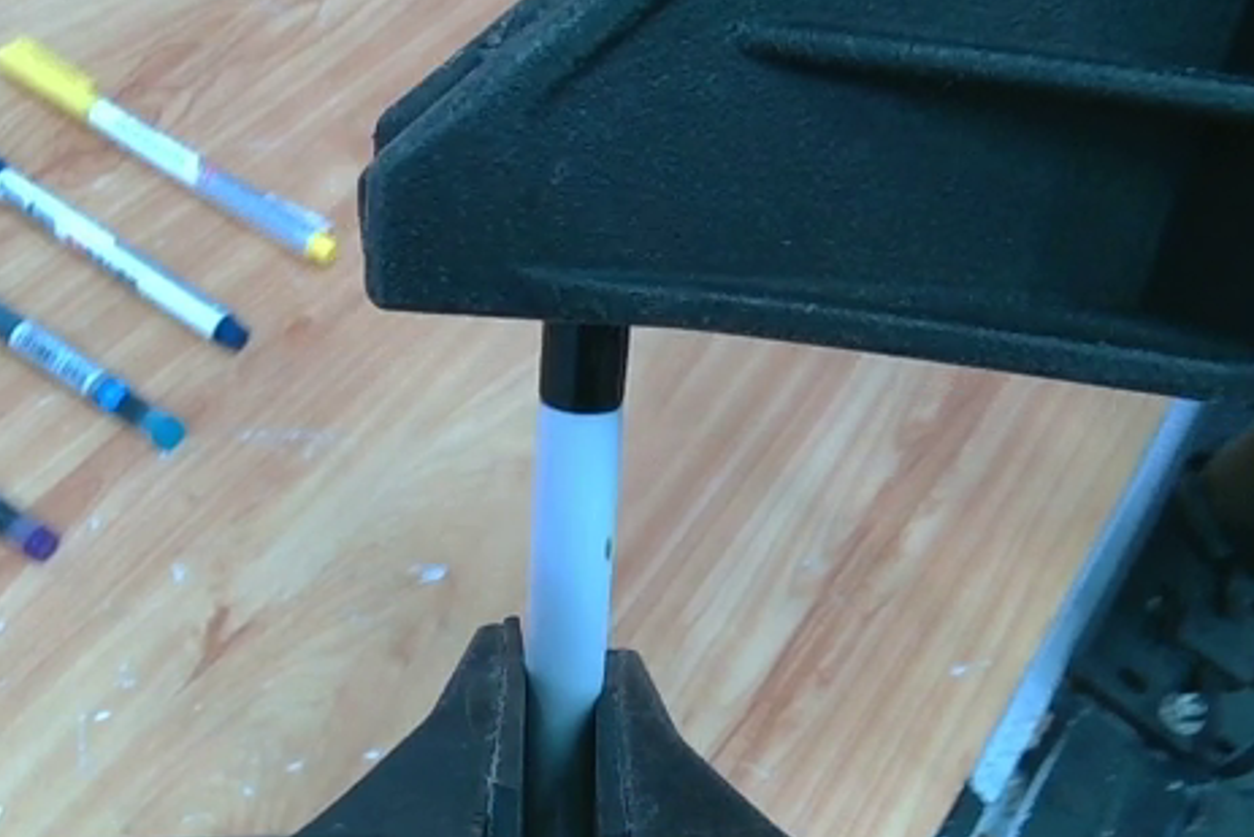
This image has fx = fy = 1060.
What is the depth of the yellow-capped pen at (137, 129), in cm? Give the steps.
Real size ~ 14.0 cm
Edges: (4, 48), (334, 251)
Size in pixels = sqrt((334 - 4)**2 + (251 - 48)**2) = 387 px
Distance = focal length * real size / size in pixels = 1060 * 14.0 / 387 = 38.3 cm
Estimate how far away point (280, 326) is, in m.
0.352
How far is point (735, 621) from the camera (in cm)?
33.7
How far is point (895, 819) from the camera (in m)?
0.320
